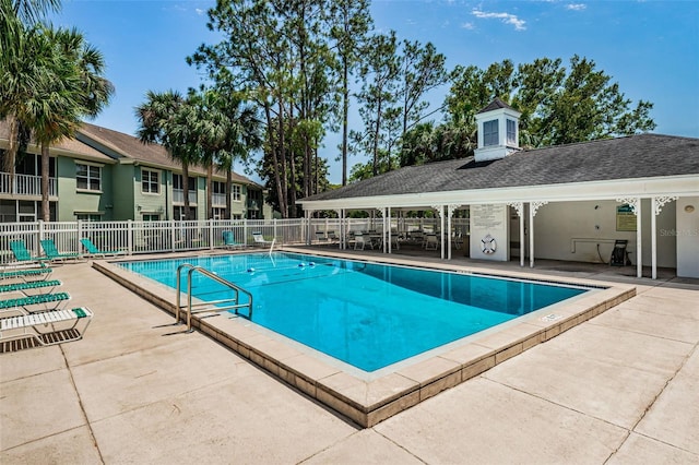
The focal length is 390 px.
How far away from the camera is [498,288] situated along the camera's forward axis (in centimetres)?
996

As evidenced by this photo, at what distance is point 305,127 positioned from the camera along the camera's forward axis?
1035 inches

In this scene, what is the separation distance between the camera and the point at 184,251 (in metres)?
18.0

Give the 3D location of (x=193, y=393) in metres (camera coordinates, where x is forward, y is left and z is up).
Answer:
(3.77, 1.52, -1.58)

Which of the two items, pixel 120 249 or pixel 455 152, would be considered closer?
pixel 120 249

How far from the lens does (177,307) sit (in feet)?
20.4

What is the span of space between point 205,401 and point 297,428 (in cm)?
103

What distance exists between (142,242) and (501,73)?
30.9m

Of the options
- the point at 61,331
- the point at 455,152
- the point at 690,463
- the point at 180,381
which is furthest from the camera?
the point at 455,152

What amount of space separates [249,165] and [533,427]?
3760cm

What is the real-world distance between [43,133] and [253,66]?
14546 mm

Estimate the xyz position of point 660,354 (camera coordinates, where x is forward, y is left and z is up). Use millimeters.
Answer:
(4824, -3890, -1525)

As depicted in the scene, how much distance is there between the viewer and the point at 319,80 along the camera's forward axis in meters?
28.0

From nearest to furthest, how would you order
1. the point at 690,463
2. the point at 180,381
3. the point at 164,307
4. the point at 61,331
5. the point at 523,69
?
the point at 690,463, the point at 180,381, the point at 61,331, the point at 164,307, the point at 523,69

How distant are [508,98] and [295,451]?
95.9 feet

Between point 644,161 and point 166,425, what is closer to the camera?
point 166,425

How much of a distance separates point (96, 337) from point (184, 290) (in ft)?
15.8

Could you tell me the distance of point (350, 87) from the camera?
31.5m

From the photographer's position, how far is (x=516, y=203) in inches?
508

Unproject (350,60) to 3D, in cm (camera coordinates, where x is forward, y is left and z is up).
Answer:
(3027, -4, 1351)

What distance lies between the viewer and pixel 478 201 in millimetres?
14094

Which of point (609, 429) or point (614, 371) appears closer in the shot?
point (609, 429)

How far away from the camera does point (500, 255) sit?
14453 millimetres
